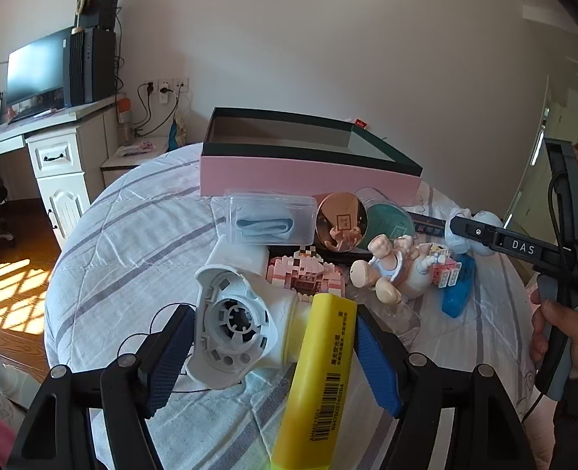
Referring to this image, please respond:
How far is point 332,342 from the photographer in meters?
0.09

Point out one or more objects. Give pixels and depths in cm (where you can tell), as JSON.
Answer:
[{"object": "striped cloth", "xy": [117, 258], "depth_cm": 16.3}, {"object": "white plastic housing", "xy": [234, 329], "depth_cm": 10.8}, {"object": "copper disc", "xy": [341, 228], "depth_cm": 18.6}, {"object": "clear case", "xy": [267, 218]}, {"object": "yellow highlighter", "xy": [317, 387], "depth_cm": 8.2}, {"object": "doll", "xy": [384, 269], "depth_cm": 15.7}]

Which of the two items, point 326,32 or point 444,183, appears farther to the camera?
point 444,183

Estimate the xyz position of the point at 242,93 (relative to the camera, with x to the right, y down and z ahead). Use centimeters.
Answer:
(-23.8, -76.5, 122.4)

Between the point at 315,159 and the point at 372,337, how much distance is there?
0.22 meters

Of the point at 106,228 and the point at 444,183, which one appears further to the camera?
the point at 444,183

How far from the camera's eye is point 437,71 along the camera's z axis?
1313mm

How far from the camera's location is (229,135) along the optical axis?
0.44 m

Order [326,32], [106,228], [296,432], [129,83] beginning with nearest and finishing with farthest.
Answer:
[296,432] < [106,228] < [129,83] < [326,32]

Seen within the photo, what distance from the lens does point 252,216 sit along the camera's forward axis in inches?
6.11

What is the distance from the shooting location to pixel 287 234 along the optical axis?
164mm

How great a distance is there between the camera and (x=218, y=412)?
0.322 ft

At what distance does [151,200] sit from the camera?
23.5 cm

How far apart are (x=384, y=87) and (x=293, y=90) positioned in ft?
1.95

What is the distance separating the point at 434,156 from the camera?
5.648ft

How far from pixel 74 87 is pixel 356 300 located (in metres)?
1.30

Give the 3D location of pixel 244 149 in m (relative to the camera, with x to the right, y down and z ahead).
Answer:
(-0.044, -0.086, 0.246)

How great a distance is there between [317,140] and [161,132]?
1.11m
